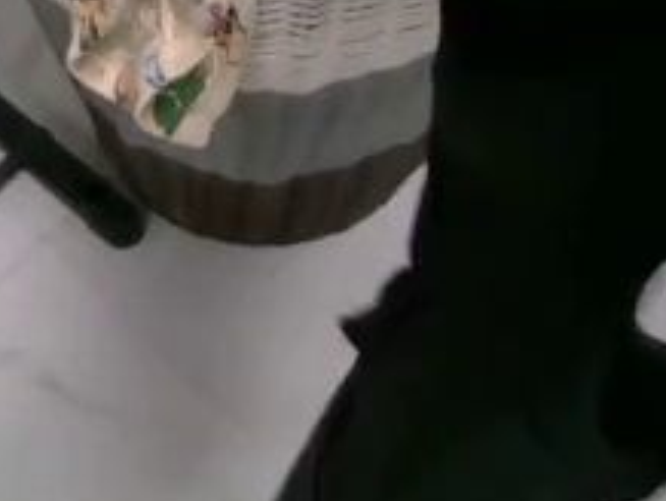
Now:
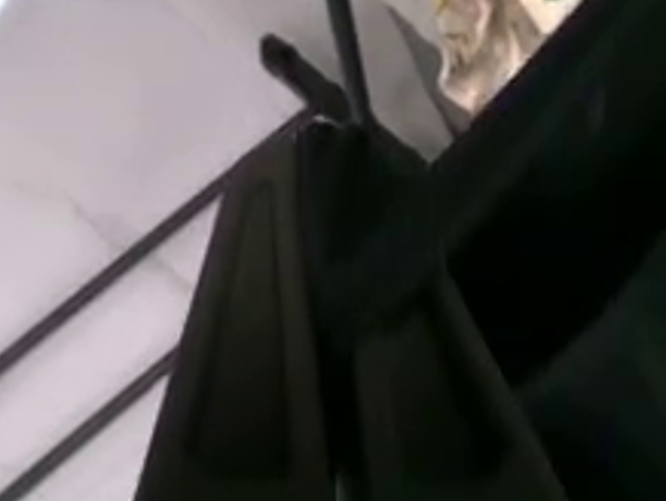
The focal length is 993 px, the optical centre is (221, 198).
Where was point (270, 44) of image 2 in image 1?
out of view
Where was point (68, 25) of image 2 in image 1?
out of view
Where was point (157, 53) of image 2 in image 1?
out of view
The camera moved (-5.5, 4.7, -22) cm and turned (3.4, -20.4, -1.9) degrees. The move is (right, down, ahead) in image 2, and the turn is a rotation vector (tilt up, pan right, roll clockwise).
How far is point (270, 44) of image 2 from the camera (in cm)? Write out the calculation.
Match in image 1: out of view, so can't triangulate
Depth by eye ≈ 130.2 cm
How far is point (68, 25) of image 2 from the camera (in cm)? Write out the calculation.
Match in image 1: out of view, so can't triangulate
Depth by eye ≈ 143.5 cm
